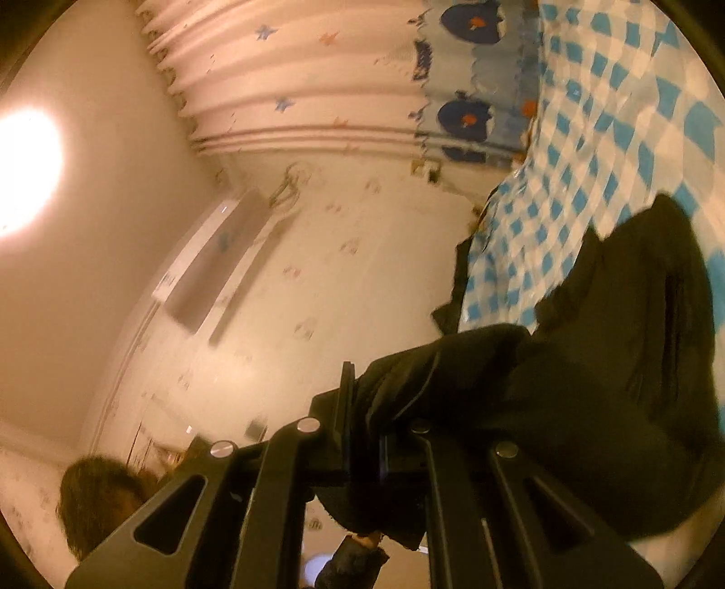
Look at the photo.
The camera is separated from the point at <327, 132> by 1.18 m.
Out of the point at <177, 190> and the point at <201, 259>, closest to the camera is the point at <201, 259>.
A straight line from the point at <227, 417> to the point at <334, 179> would be 1.48 m long.
From the camera's viewpoint, the farther of the point at <334, 179> and the point at <300, 341> is the point at <334, 179>.
Relative to the camera, the point at <227, 417> is deeper than the point at <509, 156> by 0.18 m.
